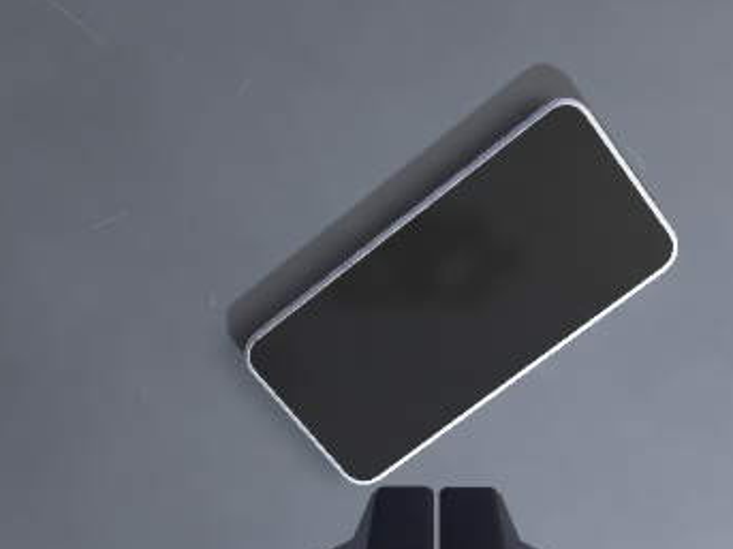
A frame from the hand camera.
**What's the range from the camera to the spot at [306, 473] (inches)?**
11

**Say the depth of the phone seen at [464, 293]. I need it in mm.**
244

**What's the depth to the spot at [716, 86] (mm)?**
234

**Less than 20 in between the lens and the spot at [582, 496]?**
yes

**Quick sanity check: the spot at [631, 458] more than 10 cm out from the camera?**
yes

